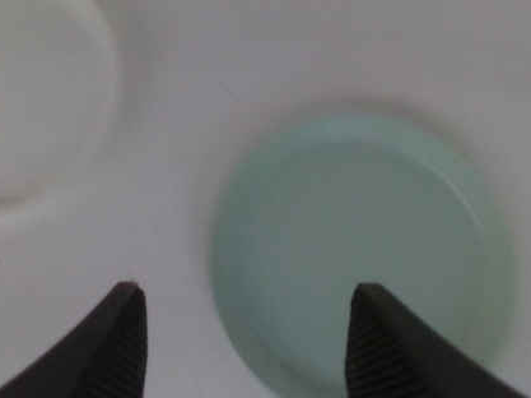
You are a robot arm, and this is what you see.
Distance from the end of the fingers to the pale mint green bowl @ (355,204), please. 10.6 inches
